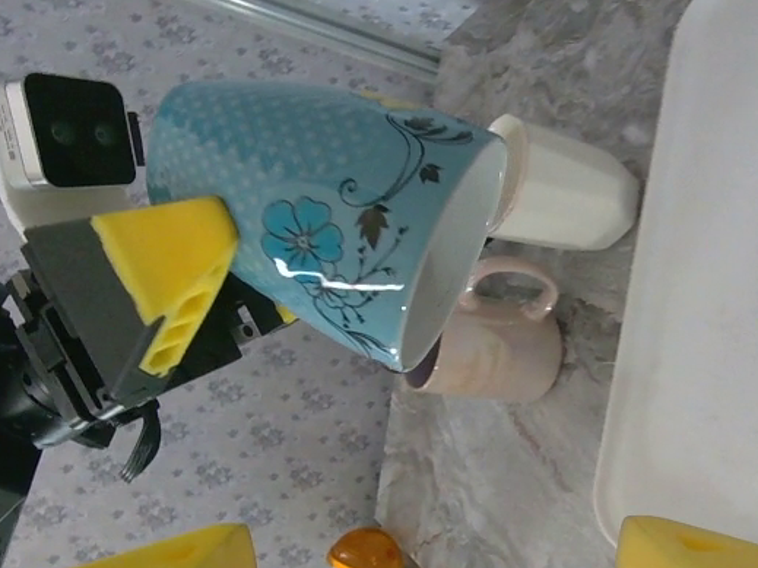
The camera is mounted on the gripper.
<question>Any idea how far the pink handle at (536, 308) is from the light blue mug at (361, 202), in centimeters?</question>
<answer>roughly 33.9 centimeters</answer>
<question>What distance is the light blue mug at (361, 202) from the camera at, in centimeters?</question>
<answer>roughly 15.2 centimeters</answer>
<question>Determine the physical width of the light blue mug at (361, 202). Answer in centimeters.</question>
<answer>roughly 6.7 centimeters</answer>
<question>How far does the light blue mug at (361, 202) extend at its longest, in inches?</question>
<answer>roughly 4.7 inches</answer>
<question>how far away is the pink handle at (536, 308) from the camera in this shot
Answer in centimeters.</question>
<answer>roughly 47.3 centimeters</answer>
